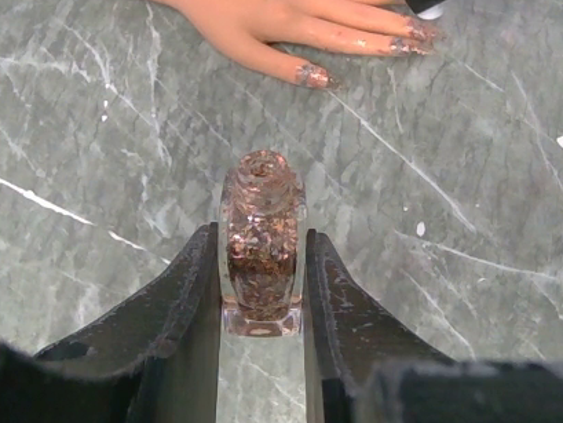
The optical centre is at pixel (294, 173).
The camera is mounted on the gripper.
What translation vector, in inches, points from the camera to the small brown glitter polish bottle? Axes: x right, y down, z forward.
(-0.3, 0.3, 5.3)
